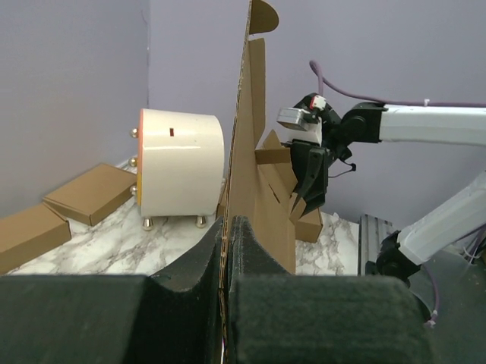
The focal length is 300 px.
> Checking: how far is the point at (451, 58) from the white drum seen at (182, 170)? In m, please. Number only.
0.646
> how much farther is the white drum seen at (182, 170) compared to the point at (465, 200)
In m, please. Number only.
0.128
> The point at (372, 260) is how far from the camera? In m, please. Number only.
0.741
> Find the real distance, not the image one, between the point at (373, 226) and the point at (355, 27). In m, please. Number only.
0.534
> What's the spatial distance between the point at (371, 286) and the point at (13, 132)? In m, please. Number only.
0.732
> Tell me how much more distant the point at (13, 132) is than the point at (371, 286). In m, please. Number only.
0.548
> i need the depth for the point at (451, 58)
In m, please. Number only.
0.662
> Roughly how far is the point at (465, 200) from the point at (372, 260) in the actual scene? In m, please. Number only.
0.316
